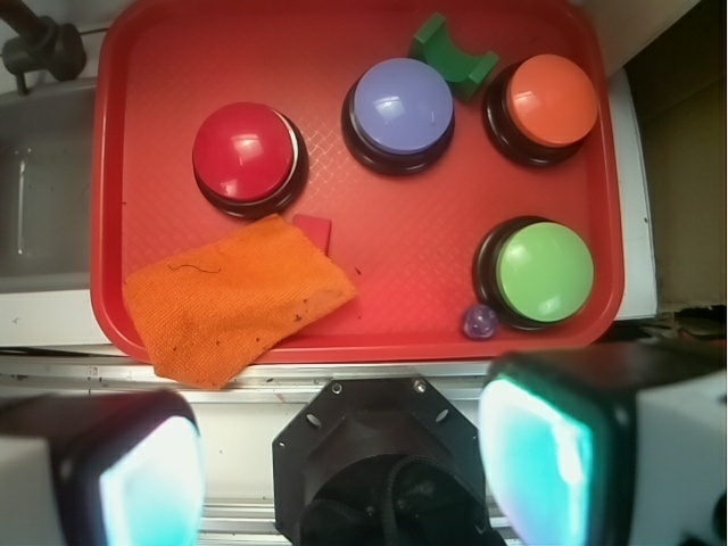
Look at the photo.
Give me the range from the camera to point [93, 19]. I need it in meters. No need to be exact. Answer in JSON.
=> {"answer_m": 0.29}
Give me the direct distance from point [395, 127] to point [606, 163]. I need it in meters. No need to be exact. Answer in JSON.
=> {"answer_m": 0.17}
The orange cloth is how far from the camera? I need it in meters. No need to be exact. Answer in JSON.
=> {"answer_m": 0.26}
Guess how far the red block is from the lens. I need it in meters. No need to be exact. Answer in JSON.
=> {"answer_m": 0.28}
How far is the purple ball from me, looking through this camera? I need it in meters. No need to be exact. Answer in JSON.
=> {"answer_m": 0.27}
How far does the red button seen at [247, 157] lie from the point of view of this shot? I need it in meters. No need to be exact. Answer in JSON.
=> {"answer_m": 0.26}
